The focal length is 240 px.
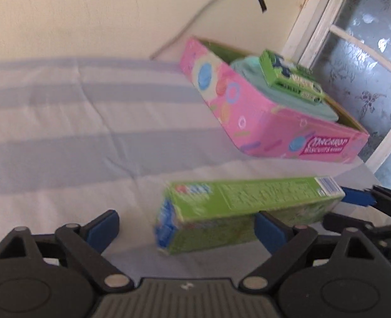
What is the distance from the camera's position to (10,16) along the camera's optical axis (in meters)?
0.228

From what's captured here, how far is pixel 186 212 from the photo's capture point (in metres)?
0.121

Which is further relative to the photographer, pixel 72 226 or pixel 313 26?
pixel 313 26

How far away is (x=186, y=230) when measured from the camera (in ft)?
0.405

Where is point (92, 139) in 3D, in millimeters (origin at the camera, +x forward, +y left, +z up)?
(197, 93, 17)

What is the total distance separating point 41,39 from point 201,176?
0.345 meters

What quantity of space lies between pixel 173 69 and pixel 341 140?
320 millimetres

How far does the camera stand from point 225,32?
0.486 metres

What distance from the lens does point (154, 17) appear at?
379mm

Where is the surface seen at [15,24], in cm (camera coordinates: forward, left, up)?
(24.2, 28.1, 21.5)

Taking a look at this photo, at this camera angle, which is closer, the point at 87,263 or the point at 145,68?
the point at 87,263

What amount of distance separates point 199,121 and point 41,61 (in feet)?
0.886

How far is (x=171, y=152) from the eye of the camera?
223 mm

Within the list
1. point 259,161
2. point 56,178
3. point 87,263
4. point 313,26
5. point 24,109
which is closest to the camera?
point 87,263

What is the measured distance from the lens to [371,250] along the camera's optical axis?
6.7cm

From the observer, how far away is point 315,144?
0.966 feet

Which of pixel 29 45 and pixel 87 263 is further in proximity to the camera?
pixel 29 45

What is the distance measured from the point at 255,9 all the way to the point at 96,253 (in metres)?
0.593

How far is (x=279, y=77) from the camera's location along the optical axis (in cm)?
33.6

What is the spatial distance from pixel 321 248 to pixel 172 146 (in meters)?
0.175

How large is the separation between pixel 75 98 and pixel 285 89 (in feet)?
1.014

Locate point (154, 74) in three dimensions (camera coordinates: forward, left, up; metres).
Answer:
(0.368, 0.067, 0.141)

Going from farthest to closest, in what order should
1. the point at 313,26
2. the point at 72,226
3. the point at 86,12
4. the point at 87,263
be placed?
1. the point at 313,26
2. the point at 86,12
3. the point at 72,226
4. the point at 87,263
